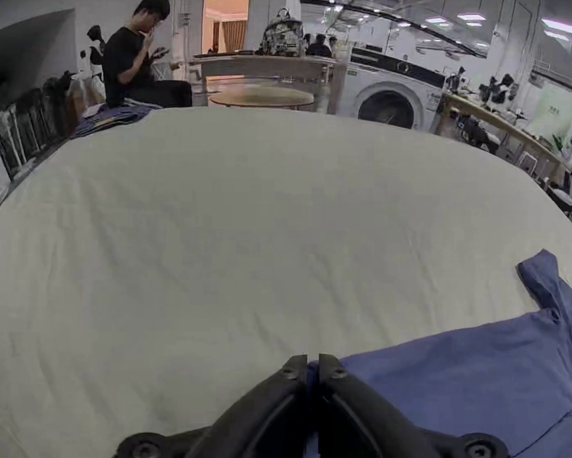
The estimated depth of the spot at pixel (475, 240) from the camera is 31 centimeters.
Along the camera's viewing axis, the spot at pixel (246, 115) is 67 centimeters out.
The distance from the camera to the spot at pixel (357, 137) is 60 centimeters.
